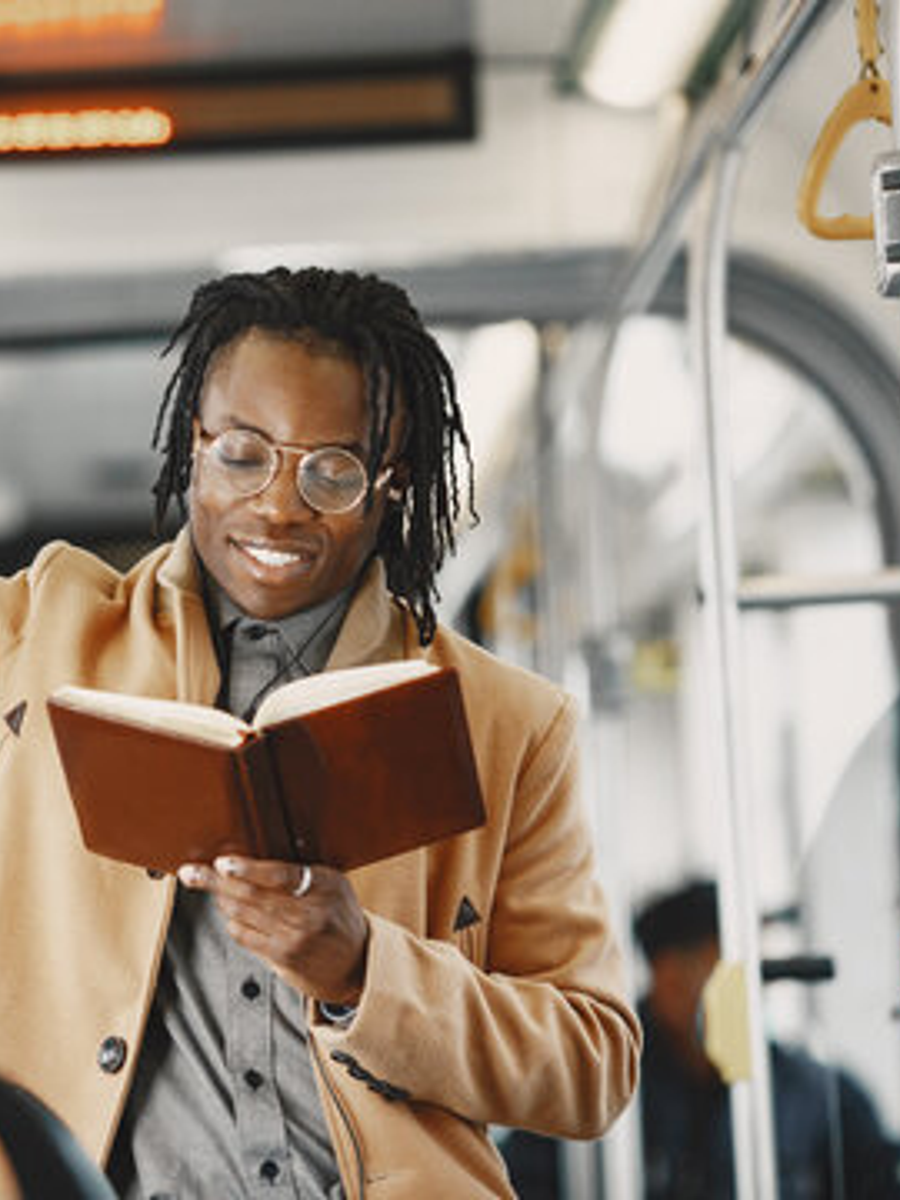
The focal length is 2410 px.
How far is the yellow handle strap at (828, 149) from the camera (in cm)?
275.8
